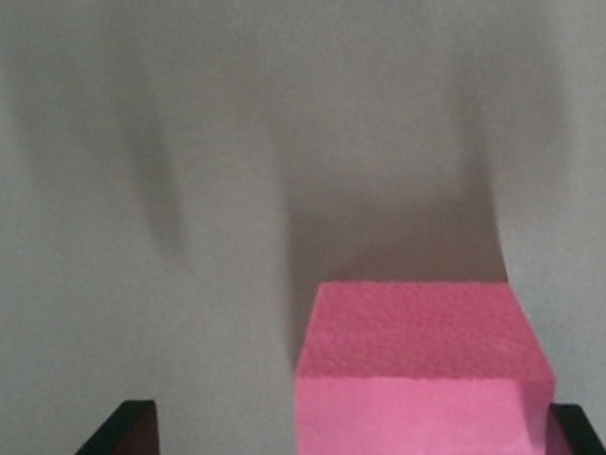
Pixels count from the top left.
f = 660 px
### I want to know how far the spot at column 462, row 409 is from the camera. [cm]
14.6

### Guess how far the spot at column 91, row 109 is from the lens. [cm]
20.0

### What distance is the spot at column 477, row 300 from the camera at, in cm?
18.6

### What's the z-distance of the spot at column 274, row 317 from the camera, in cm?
21.1

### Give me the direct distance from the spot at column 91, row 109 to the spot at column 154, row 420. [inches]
3.6

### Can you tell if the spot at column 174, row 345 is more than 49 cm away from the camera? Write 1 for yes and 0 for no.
0

